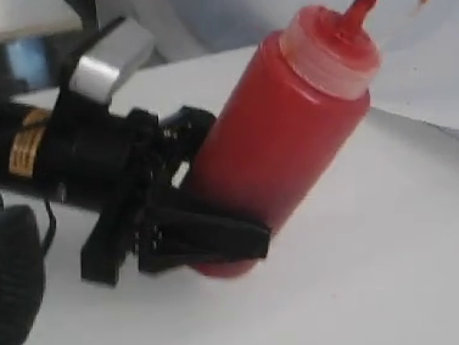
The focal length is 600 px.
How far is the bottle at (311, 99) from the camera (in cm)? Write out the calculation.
Real size: about 6.4 cm
Edge pixels: (250, 62), (355, 125)
Size in the image = sqrt((355 - 250)^2 + (125 - 62)^2) = 122 px
Distance from the camera = focal length * real size / size in the image = 600 * 6.4 / 122 = 31.5 cm
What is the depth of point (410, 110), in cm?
78.5
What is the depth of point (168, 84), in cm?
85.2
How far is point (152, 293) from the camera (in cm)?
50.7
